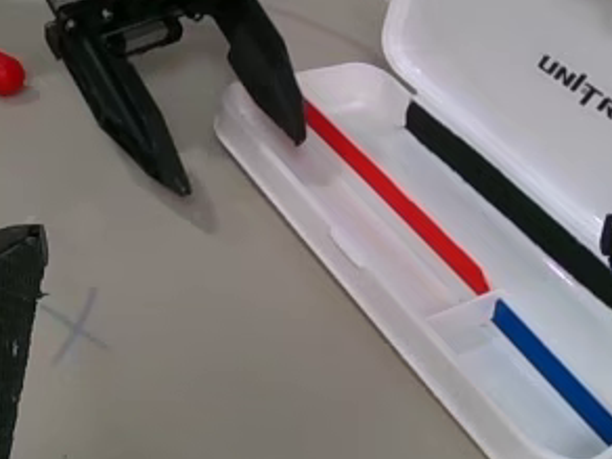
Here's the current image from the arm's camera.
**What's the as-the-crow-flies distance from the faint blue cross at pixel <80, 323> to pixel <34, 202> in cm?**
6.2cm

**Which is the far one, pixel <260, 143> or pixel <112, 323>?**
pixel <260, 143>

**What's the front-to-back distance from the faint blue cross at pixel <80, 323> to pixel <191, 149>, relative to the camera in cm?**
7.6cm

**depth from camera for pixel <506, 369>
(Unit: cm)**
26.6cm

